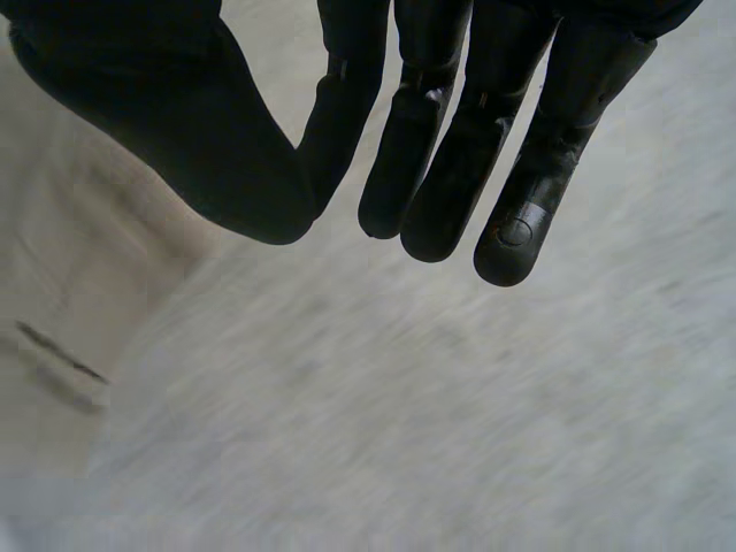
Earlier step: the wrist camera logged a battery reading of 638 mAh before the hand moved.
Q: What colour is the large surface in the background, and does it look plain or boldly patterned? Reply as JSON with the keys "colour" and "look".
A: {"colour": "grey", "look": "plain"}
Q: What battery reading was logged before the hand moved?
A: 638 mAh
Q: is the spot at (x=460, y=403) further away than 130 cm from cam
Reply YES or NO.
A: NO.
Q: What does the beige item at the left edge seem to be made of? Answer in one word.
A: Fabric
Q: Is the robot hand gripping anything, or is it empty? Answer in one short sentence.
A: The robot hand is empty.
